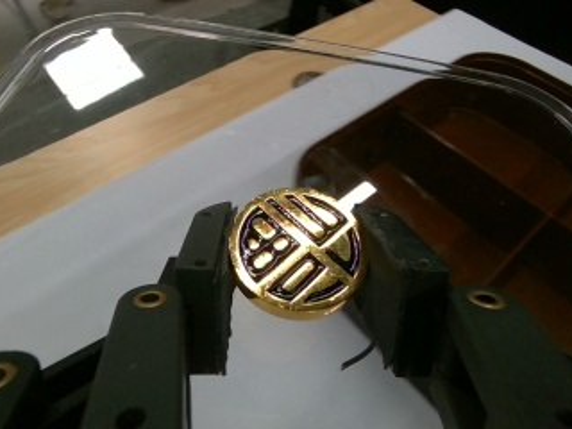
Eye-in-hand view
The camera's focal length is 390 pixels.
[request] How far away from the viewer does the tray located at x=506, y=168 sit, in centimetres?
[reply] About 34.0 cm.
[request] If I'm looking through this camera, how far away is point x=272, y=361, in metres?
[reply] About 0.235 m.
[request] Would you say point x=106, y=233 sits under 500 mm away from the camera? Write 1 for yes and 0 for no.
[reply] 1
